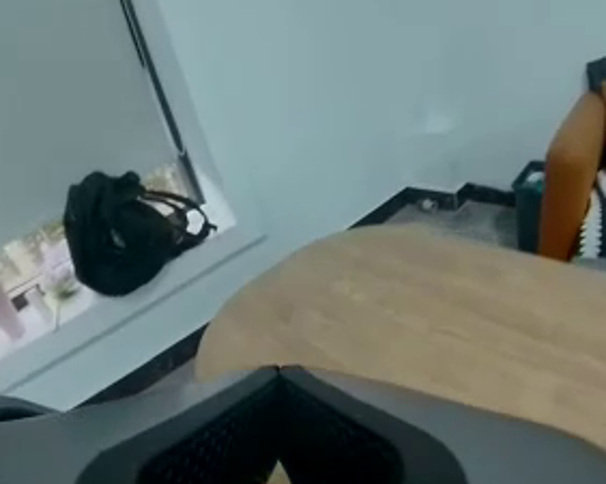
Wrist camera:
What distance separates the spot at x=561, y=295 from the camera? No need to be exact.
0.40m.
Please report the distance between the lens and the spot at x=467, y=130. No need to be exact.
1.33m.
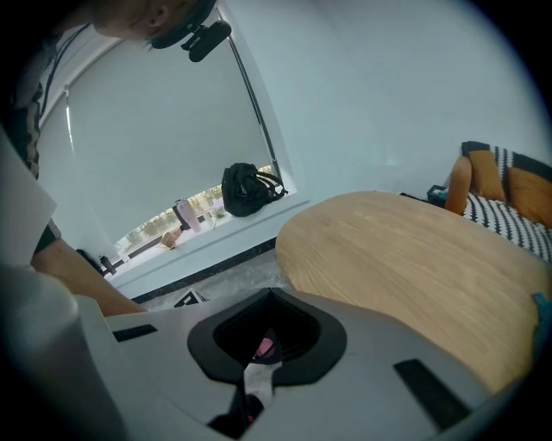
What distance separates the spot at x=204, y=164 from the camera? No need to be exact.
0.90m.
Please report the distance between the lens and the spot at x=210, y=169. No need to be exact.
0.93m.
